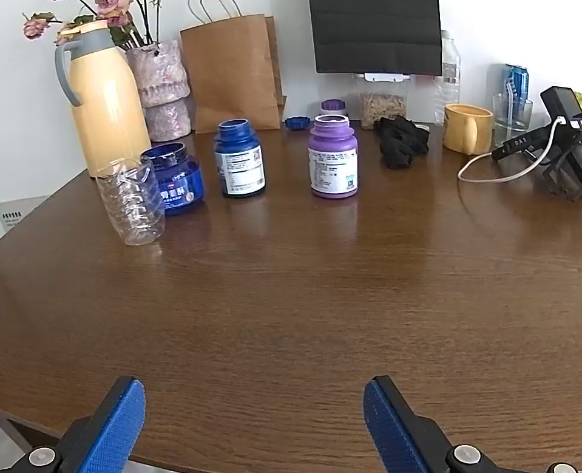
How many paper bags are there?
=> There is one paper bag.
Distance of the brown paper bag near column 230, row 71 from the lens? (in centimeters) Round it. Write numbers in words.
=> Seventy-six centimetres
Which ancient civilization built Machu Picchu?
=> The Inca built Machu Picchu in the 15th century.
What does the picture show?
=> A brown wooden table holds assorted jars and bottles, a jug, a paper bag, flowers and a mug, with two blue gripper fingers in the foreground.
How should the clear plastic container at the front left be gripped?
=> Grip it gently around the sides, since thin plastic can crush easily.
